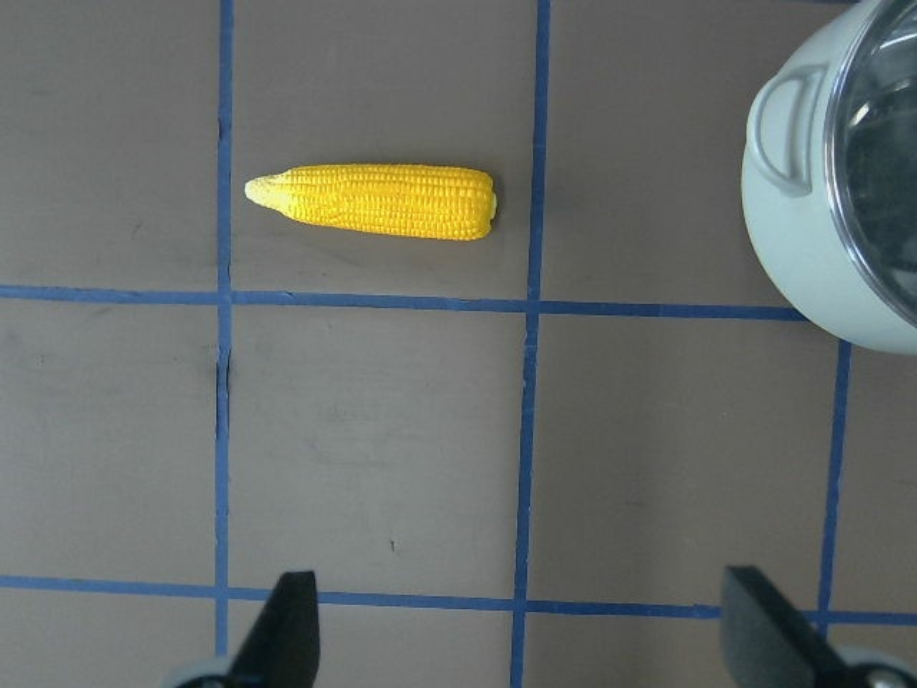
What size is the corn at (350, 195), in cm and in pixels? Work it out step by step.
Physical span ≈ 18.4 cm
Endpoints: (245, 188), (495, 206)
Span in pixels = √((495 − 245)² + (206 − 188)²) = 251 px
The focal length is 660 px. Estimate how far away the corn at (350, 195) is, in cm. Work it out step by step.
Distance from the camera = focal length × physical span ÷ span in pixels = 660 × 18.4 ÷ 251 = 48.4 cm
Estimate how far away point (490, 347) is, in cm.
51.5
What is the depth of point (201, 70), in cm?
50.6
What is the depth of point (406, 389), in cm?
51.9
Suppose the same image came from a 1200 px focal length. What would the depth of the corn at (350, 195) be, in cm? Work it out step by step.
Distance from the camera = focal length × physical span ÷ span in pixels = 1200 × 18.4 ÷ 251 = 88.0 cm
